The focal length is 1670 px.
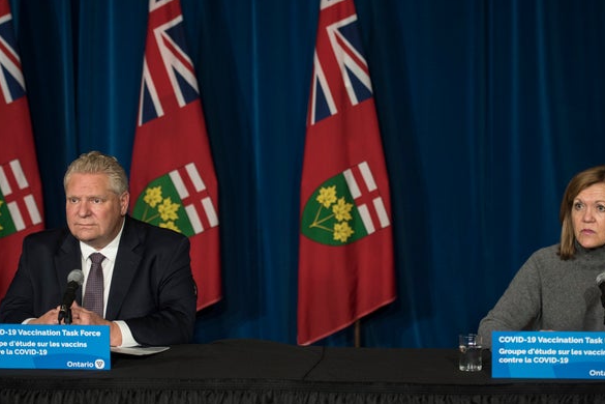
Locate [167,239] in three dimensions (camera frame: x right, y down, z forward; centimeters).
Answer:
(-51, 14, 625)

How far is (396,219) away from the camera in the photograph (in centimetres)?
1020

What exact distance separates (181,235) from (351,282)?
3.34 metres

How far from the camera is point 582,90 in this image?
9956mm

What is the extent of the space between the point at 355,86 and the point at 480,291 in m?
1.61

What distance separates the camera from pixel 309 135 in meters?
9.41

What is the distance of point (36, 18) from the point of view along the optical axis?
1041cm

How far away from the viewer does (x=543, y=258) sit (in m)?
6.16

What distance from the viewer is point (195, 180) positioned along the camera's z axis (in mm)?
9495

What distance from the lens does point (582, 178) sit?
597cm

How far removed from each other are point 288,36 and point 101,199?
14.6 feet

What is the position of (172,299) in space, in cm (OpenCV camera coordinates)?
(-47, 35, 606)

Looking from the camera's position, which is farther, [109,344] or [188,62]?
[188,62]

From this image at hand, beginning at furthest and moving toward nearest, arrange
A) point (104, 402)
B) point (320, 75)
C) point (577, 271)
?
point (320, 75), point (577, 271), point (104, 402)

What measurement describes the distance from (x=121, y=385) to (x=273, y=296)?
18.9ft

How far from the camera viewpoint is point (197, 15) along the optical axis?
33.6 ft

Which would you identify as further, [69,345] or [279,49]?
[279,49]

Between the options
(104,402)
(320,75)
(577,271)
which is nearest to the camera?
(104,402)

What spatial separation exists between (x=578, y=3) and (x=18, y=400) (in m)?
6.10

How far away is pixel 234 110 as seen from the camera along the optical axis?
10.3 meters

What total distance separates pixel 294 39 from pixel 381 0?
0.58 metres

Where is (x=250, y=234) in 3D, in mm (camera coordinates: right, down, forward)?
(-320, 201, 10347)

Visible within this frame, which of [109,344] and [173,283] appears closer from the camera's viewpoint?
[109,344]
